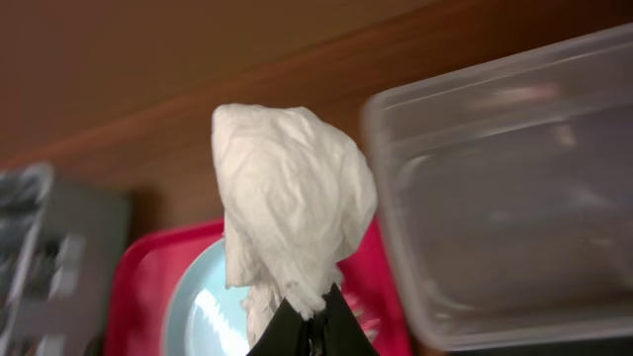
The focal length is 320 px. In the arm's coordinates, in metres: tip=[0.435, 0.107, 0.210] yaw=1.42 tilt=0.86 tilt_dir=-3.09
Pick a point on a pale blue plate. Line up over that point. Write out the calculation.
Pale blue plate: pixel (205, 329)
Going straight down, the gripper lands at: (312, 294)
Offset right in the picture ≈ -0.162 m
Offset up in the picture ≈ -0.021 m
Picture right, in the arm's axes = (cos(yaw), sin(yaw)) = (cos(1.42), sin(1.42)) = (0.150, 0.989)
Picture up, in the arm's axes = (-sin(yaw), cos(yaw)) = (-0.989, 0.150)
Move = offset right · picture right + offset up · picture up = -0.162 · (0.150, 0.989) + (-0.021) · (-0.989, 0.150) = (-0.004, -0.163) m
Target = tip + move = (0.435, 0.107) + (-0.004, -0.163) = (0.431, -0.056) m
Length of the move = √((-0.004)² + (-0.163)²) = 0.163 m
Lined up before moving (within 0.02 m)? 0.163 ≥ 0.02, so no
